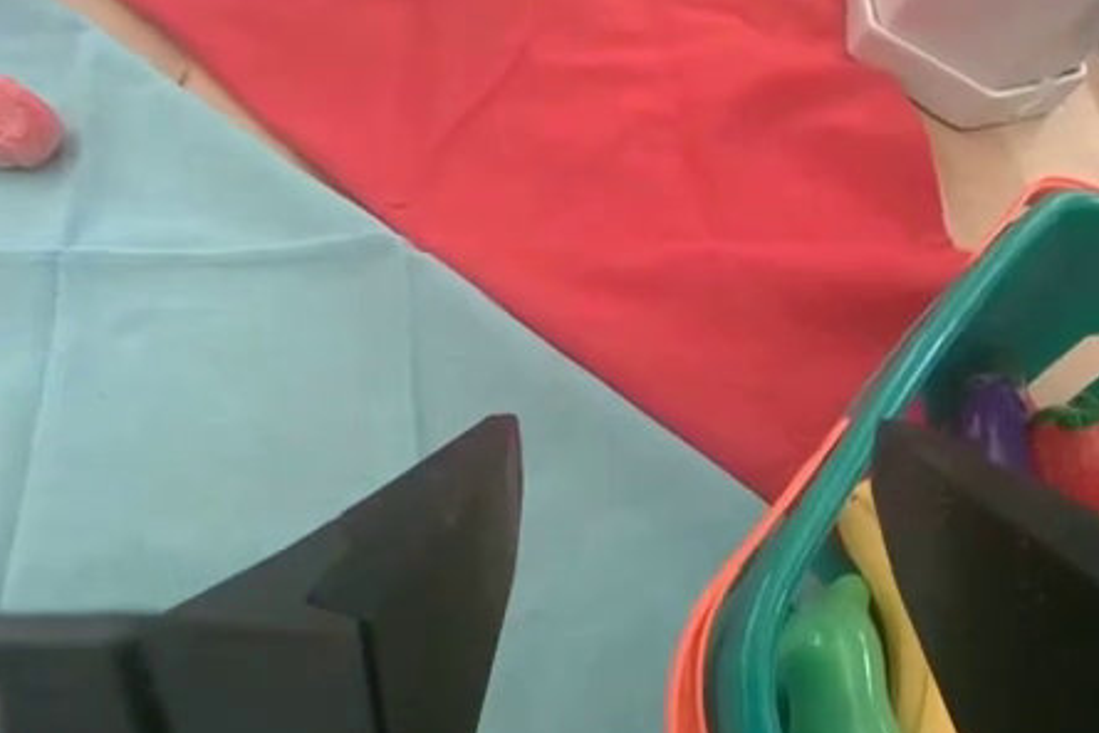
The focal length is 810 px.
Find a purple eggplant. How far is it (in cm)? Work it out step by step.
Location: (996, 407)
Opposite edges: (956, 428), (1025, 423)
Span in pixels = sqrt((1025 - 956)^2 + (428 - 423)^2) = 69 px
True span: about 2.3 cm
Distance from the camera = focal length * true span / span in pixels = 810 * 2.3 / 69 = 27.0 cm
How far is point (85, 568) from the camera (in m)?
0.216
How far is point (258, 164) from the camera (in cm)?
29.9
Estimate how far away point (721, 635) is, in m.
0.154
